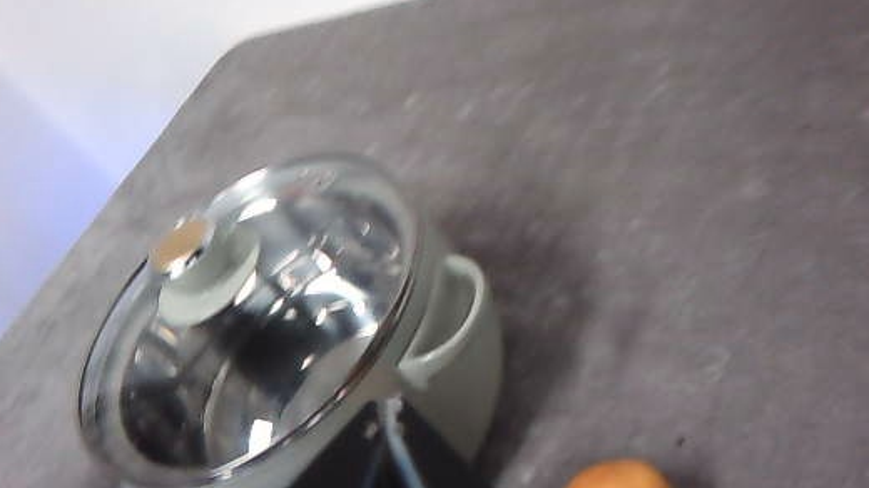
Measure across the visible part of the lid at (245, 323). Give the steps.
Real size ~ 22.4 cm
Opposite edges: (109, 460), (389, 180)
Apparent size = sqrt((389 - 109)**2 + (460 - 180)**2) = 396 px
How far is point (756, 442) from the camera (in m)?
0.391
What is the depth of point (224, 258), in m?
0.413
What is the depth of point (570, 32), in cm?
70.5
